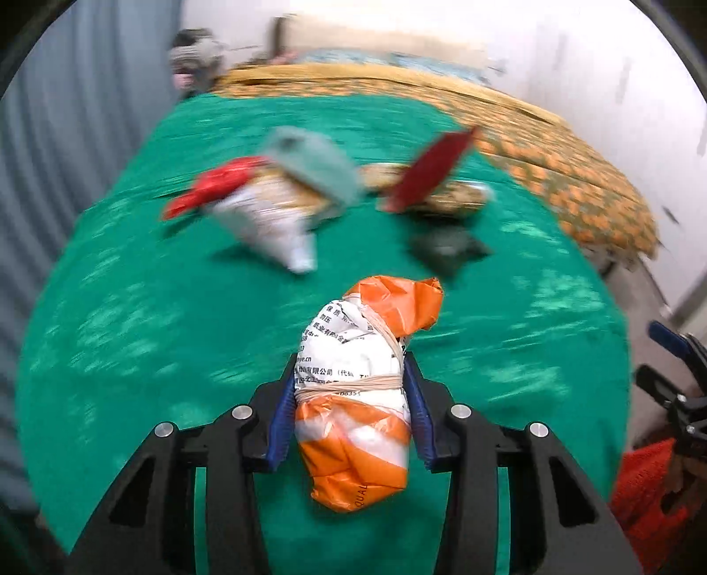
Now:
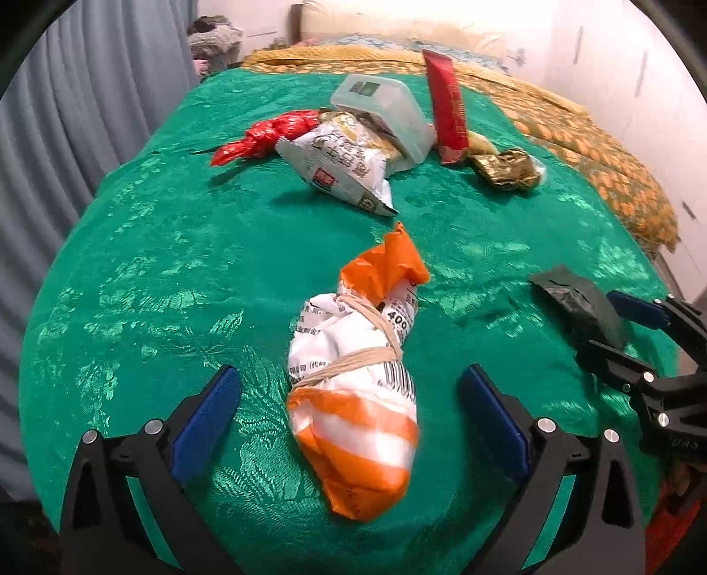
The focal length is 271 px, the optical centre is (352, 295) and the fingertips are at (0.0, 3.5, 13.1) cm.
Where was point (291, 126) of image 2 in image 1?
[230, 178]
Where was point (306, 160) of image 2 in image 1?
[230, 222]
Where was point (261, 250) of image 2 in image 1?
[196, 308]
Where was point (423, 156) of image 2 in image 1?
[357, 200]
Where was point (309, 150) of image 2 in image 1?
[231, 215]
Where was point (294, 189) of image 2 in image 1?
[231, 244]
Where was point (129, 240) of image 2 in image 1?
[96, 289]
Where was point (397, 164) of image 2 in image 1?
[326, 213]
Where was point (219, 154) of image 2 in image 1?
[170, 207]
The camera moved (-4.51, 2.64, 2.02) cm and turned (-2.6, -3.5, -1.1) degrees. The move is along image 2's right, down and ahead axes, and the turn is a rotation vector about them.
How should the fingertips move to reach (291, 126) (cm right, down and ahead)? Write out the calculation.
Same point in image 1: (230, 178)
Lens distortion: too large to triangulate
Estimated depth ≈ 21.2 cm
Right of the camera ≈ -5.7 cm
Down from the camera ≈ -15.6 cm
Offset = (right, down, depth) - fingertips = (-5.7, -15.6, 21.2) - (0.0, 3.5, 13.1) = (-5.7, -19.1, 8.1) cm
Would the fingertips close on that exact spot? no
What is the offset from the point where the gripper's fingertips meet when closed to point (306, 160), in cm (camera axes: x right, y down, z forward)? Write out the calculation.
Same point in image 1: (230, 222)
Lens distortion: too large to triangulate
Estimated depth ≈ 16.5 cm
Right of the camera ≈ -3.1 cm
Down from the camera ≈ -9.1 cm
Offset = (right, down, depth) - fingertips = (-3.1, -9.1, 16.5) - (0.0, 3.5, 13.1) = (-3.1, -12.6, 3.4) cm
Would the fingertips close on that exact spot? no
